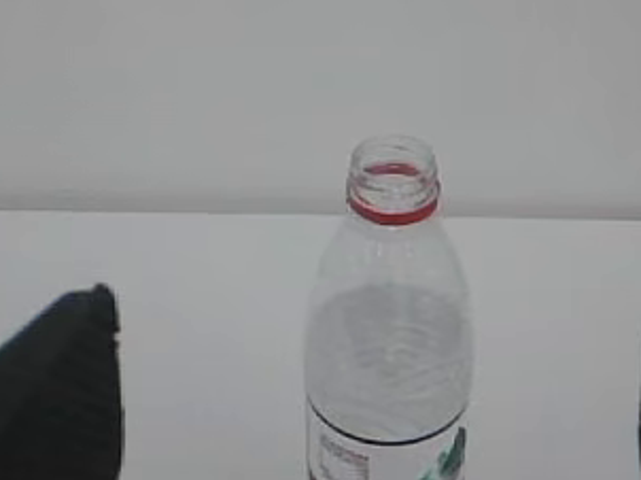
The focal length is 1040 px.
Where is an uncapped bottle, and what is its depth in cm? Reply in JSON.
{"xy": [389, 413], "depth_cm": 36.3}
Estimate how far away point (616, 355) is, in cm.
57.8
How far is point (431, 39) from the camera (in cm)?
64.0
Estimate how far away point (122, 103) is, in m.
0.666
